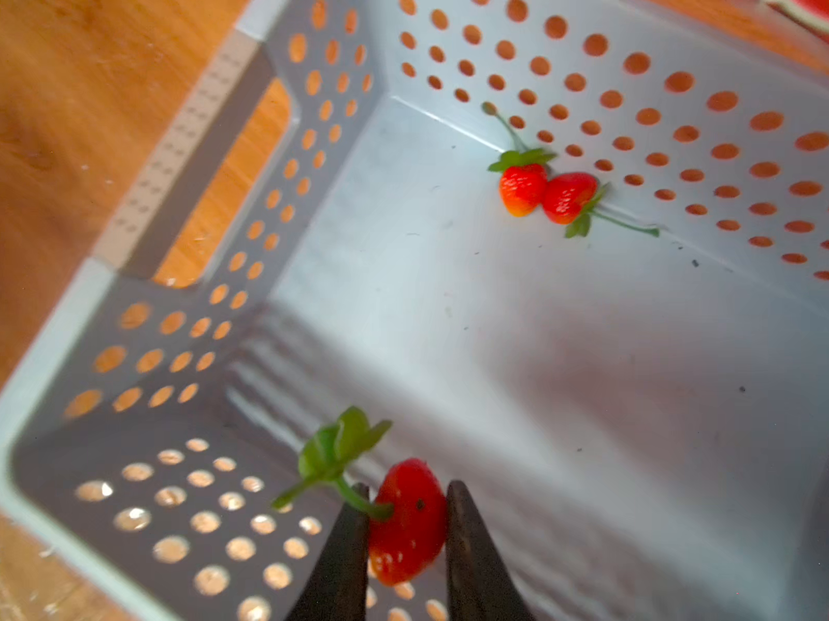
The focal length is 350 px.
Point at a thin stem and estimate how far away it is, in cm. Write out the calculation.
Pixel: (649, 231)
Edges: (592, 214), (659, 233)
Size in the image = √((659 - 592)² + (233 - 214)²) = 70 px
Real size ≈ 3.4 cm
Depth = focal length × real size / size in the image = 350 × 3.4 / 70 = 17.0 cm
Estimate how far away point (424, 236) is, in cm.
18.5
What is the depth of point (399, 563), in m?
0.078
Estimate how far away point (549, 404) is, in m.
0.169
